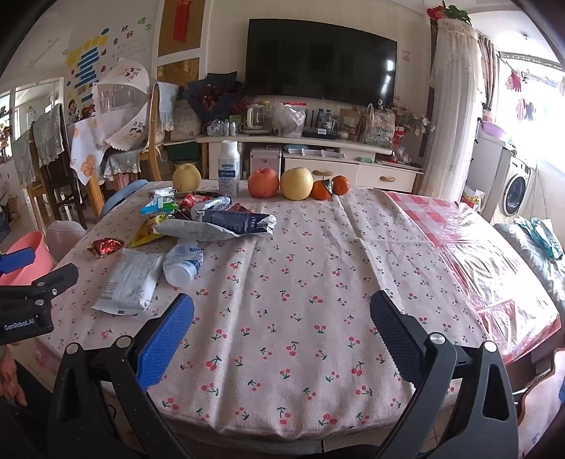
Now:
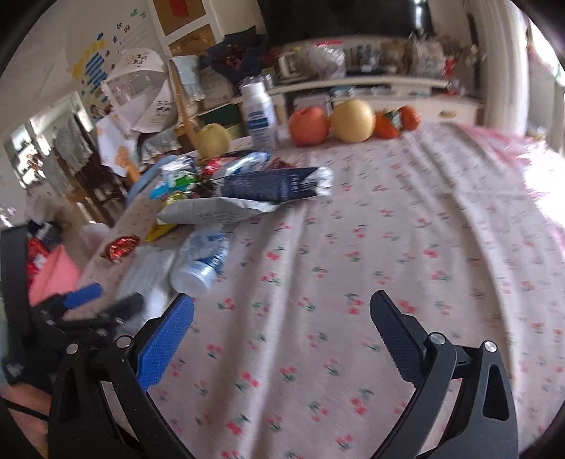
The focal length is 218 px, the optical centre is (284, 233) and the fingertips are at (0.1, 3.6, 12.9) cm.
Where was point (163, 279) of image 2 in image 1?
[154, 271]
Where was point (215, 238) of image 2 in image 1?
[195, 250]
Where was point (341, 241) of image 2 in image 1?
[278, 262]
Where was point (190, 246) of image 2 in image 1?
[175, 253]
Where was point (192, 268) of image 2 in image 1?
[183, 264]
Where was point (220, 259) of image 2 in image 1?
[199, 263]
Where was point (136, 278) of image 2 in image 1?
[129, 269]
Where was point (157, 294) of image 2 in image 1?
[149, 281]
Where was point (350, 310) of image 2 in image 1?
[283, 299]
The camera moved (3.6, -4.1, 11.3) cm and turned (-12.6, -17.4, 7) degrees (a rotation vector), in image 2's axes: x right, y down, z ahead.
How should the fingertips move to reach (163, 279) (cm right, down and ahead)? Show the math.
In image 1: (154, 271)
Lens distortion: too large to triangulate
Depth ≈ 20.0 cm
Right of the camera ≈ -12.7 cm
Down from the camera ≈ 4.8 cm
From the fingertips = (right, down, depth) - fingertips = (-12.7, 4.8, 20.0) - (0.1, 3.6, 12.9) = (-12.8, 1.2, 7.1) cm
Would closing now pinch that exact spot? no
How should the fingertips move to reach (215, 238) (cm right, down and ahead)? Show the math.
In image 1: (195, 250)
Lens distortion: too large to triangulate
Depth ≈ 22.2 cm
Right of the camera ≈ -7.2 cm
Down from the camera ≈ 0.5 cm
From the fingertips = (right, down, depth) - fingertips = (-7.2, 0.5, 22.2) - (0.1, 3.6, 12.9) = (-7.3, -3.1, 9.3) cm
Would closing now pinch that exact spot? no
